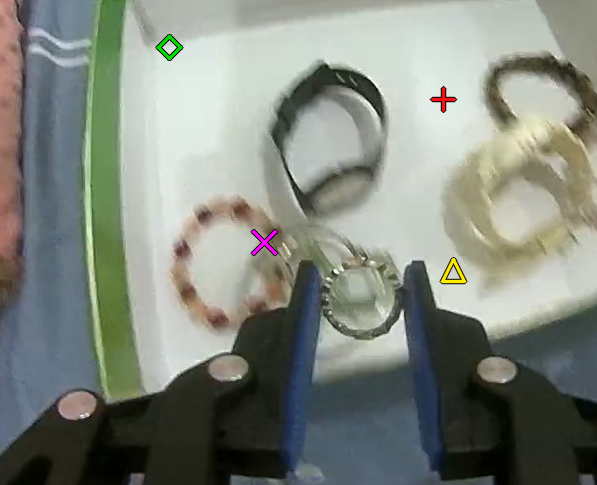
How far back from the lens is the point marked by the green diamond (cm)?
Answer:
around 26.5 cm
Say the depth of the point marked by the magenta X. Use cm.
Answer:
around 23.6 cm
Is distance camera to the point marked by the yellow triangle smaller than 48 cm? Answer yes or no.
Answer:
yes
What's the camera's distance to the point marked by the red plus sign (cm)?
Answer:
around 25.0 cm
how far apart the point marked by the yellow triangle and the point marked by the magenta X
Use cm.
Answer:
around 9.0 cm
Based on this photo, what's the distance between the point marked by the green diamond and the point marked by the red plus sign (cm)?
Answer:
around 15.9 cm
